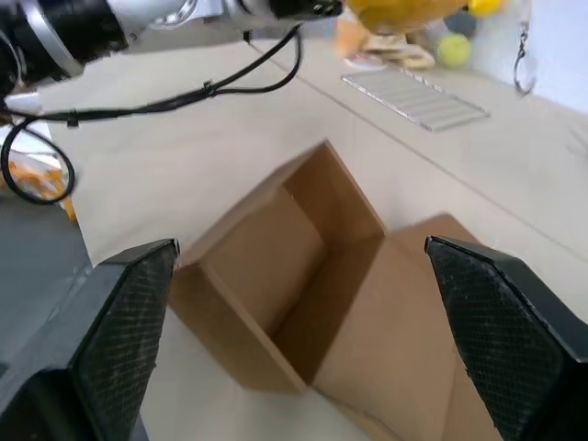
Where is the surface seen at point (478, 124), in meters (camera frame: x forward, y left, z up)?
(0.545, -0.287, 0.136)

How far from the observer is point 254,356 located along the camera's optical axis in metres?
0.16

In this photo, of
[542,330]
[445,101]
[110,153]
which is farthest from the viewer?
[445,101]

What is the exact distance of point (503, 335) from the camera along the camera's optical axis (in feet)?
0.23

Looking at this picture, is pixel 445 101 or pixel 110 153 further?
pixel 445 101

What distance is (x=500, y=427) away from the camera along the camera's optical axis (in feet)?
0.23

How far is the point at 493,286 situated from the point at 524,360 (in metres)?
0.01

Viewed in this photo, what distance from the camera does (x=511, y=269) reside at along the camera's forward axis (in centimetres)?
7.3

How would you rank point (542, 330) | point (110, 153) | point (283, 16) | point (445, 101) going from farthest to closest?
point (445, 101)
point (110, 153)
point (283, 16)
point (542, 330)

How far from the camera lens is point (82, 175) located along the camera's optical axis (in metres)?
0.38

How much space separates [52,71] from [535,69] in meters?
0.78

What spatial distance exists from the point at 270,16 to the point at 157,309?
0.728ft

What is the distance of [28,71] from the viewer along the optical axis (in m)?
0.26

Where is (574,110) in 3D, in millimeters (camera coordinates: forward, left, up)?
(614, -489, 177)

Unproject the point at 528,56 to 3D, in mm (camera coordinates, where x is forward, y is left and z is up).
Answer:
(678, -453, 298)

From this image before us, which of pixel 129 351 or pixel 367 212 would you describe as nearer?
pixel 129 351

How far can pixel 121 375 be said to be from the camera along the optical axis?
2.61 inches

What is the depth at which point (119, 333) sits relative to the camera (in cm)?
6.6

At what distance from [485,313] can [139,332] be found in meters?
0.07

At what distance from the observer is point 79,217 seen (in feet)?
1.09

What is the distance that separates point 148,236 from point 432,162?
1.117 feet

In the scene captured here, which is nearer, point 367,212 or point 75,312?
point 75,312

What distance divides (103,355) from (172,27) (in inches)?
10.93
